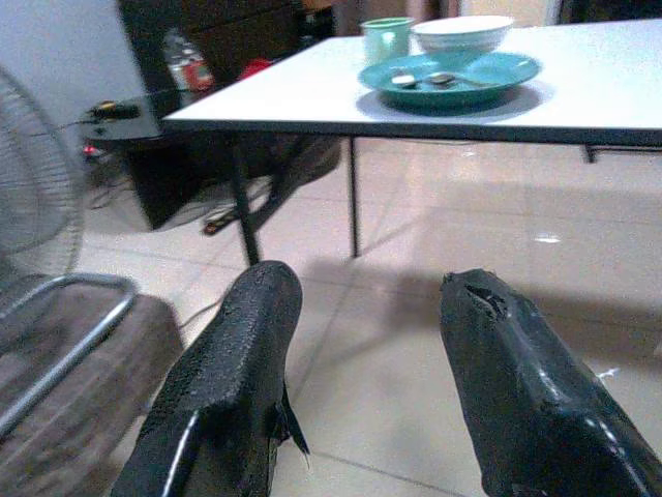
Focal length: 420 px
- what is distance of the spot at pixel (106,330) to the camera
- 66.7 centimeters
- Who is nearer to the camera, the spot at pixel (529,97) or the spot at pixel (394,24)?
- The spot at pixel (529,97)
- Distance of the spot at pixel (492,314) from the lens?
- 7.3 centimeters
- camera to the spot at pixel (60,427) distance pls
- 57.1 centimeters
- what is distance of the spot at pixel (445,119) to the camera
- 48.8 centimeters
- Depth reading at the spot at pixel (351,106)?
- 56.3 centimeters
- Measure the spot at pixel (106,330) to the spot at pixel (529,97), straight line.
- 69.5 centimeters
